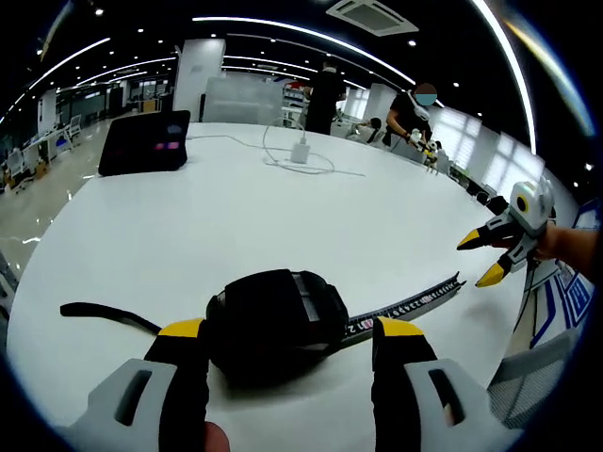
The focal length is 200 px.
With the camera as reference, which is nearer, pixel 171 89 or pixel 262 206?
pixel 262 206

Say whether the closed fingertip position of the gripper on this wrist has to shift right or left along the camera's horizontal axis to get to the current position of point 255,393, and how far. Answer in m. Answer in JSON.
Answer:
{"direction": "left", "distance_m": 0.033}

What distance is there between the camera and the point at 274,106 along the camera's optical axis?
982 millimetres

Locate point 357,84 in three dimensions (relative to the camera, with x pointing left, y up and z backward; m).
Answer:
(-2.028, 4.790, -5.084)

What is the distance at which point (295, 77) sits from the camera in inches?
203.11

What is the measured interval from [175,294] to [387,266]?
0.258 meters

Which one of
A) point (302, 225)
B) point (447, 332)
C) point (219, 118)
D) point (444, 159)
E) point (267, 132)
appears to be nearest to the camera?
point (447, 332)

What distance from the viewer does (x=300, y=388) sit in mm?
118

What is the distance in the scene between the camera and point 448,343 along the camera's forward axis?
15.9 centimetres

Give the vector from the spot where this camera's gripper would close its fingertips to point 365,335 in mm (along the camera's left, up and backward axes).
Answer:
(-60, -40, -42)

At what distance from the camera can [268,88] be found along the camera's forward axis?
0.910 m

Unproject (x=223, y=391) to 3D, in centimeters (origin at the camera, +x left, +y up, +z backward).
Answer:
(5.3, -11.8, -10.3)

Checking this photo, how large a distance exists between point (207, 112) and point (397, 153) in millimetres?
1329

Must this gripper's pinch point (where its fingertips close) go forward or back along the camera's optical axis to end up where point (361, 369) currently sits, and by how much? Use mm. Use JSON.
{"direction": "forward", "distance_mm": 21}

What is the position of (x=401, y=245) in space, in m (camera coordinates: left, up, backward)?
(-0.179, -0.027, -0.304)

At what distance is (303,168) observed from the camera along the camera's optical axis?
48.9 centimetres

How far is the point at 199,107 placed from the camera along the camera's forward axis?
11.748 ft

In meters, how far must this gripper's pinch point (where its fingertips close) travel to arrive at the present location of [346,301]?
0.095

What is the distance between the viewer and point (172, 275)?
173 millimetres

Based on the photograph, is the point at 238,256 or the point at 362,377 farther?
the point at 238,256

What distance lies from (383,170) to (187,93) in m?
4.741

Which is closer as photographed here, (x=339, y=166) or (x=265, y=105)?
(x=339, y=166)

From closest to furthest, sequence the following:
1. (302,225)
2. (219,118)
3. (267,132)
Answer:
(302,225), (267,132), (219,118)

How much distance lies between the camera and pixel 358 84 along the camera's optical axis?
508.1 centimetres

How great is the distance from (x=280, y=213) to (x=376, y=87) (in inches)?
268.60

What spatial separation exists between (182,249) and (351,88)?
739.8 cm
